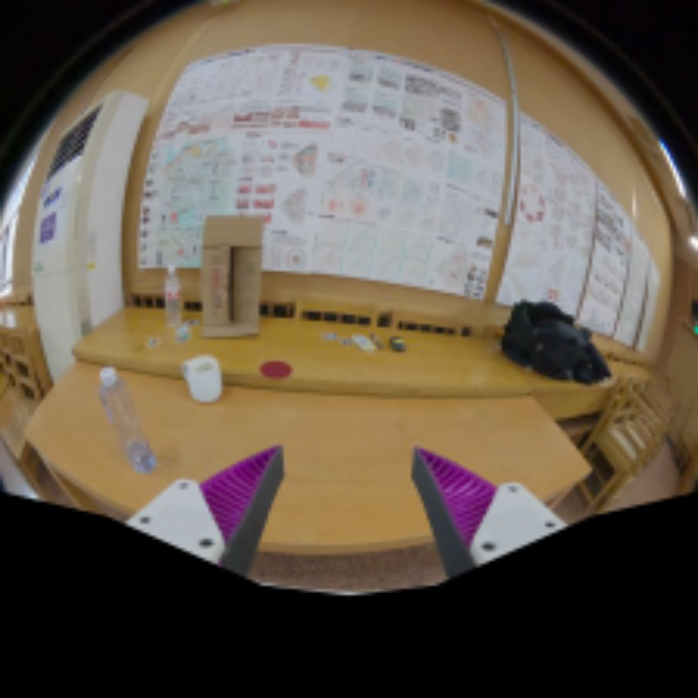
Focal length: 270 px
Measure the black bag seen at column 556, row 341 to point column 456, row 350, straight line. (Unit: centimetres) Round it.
47
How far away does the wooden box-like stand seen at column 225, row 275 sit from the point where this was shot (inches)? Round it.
33
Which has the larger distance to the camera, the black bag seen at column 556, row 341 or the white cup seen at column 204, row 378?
black bag
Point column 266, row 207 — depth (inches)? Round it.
37
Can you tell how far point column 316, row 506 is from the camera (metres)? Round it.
0.44
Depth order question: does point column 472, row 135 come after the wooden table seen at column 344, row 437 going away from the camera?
yes
